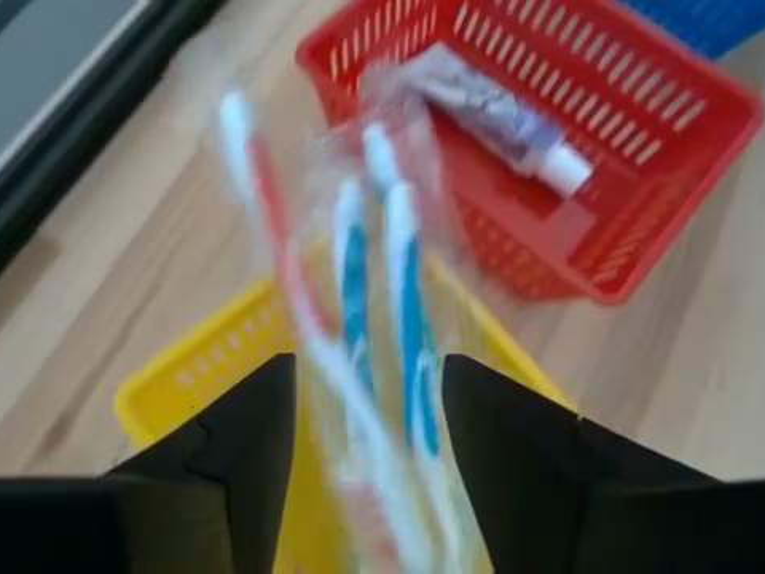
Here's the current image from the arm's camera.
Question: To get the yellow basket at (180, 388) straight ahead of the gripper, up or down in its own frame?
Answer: down

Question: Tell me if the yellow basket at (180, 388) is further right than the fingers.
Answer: no

